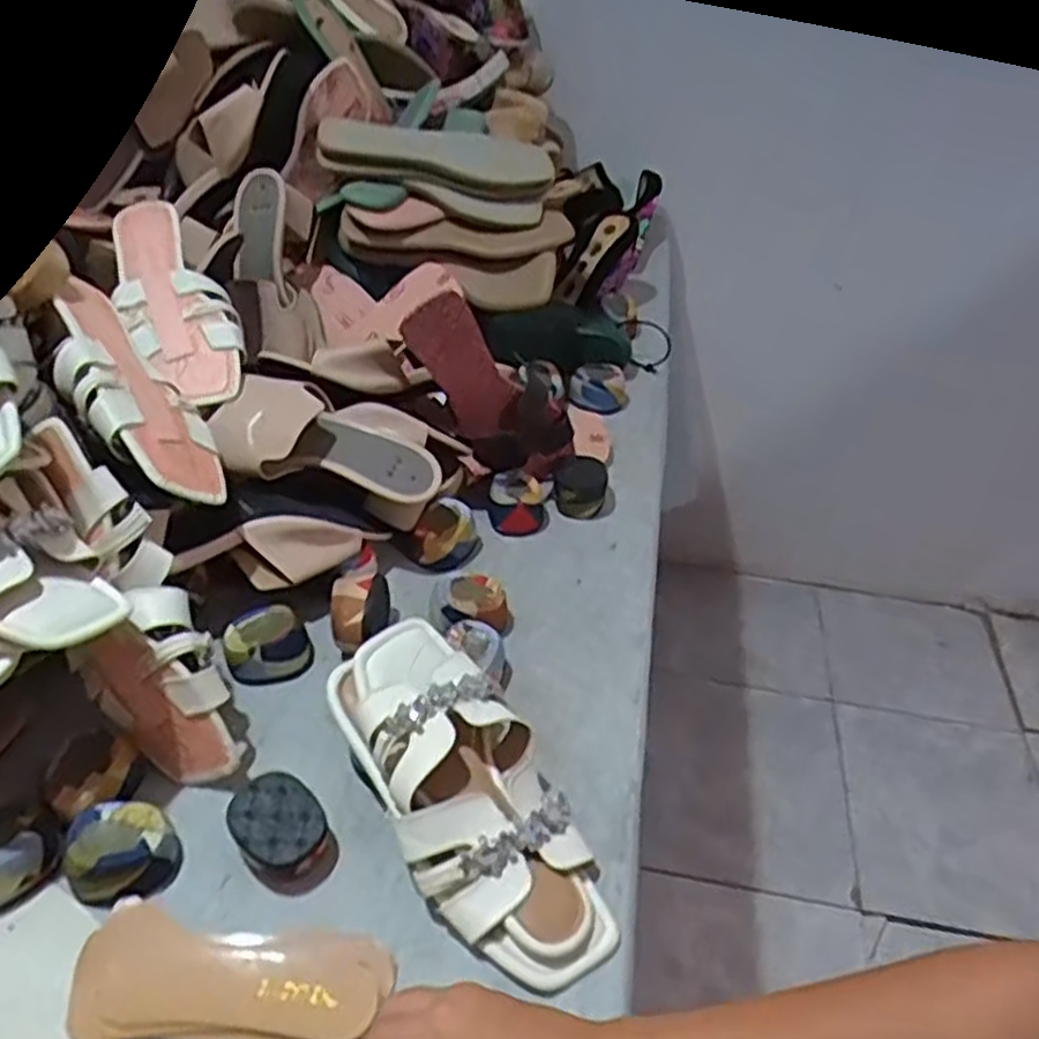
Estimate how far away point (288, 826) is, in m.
0.514
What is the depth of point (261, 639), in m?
0.627
